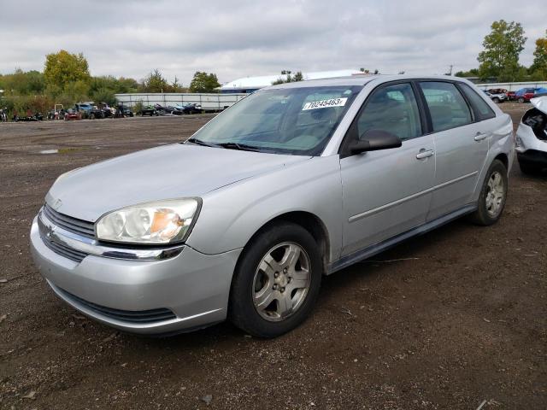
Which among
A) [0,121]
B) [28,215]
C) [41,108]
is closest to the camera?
[28,215]

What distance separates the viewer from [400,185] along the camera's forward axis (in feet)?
11.4

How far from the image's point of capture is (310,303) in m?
3.01

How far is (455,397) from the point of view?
2301 mm

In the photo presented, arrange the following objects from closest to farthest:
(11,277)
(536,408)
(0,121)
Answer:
(536,408)
(11,277)
(0,121)

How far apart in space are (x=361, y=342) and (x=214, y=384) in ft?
3.08

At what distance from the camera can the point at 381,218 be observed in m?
3.39

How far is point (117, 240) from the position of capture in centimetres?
234

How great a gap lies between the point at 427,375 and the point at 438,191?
73.8 inches

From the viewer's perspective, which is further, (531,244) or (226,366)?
(531,244)

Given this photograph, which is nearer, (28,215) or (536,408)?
(536,408)

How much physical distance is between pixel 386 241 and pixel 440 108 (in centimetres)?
146

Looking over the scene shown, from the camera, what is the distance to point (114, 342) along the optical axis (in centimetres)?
288

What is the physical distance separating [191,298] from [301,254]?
82 centimetres

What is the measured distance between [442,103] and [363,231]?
1.73 meters

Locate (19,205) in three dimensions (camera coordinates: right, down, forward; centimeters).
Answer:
(-350, 1, 628)

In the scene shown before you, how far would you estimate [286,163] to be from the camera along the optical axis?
2.91 m

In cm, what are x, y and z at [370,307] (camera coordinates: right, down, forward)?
(69, 73, 325)

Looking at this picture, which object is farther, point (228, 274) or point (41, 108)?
point (41, 108)

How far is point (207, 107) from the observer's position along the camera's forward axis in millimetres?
62500

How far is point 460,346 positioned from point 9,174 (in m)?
8.88

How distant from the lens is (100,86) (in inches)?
2896

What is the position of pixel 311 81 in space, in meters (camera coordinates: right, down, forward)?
(0.34, -1.10, 4.07)
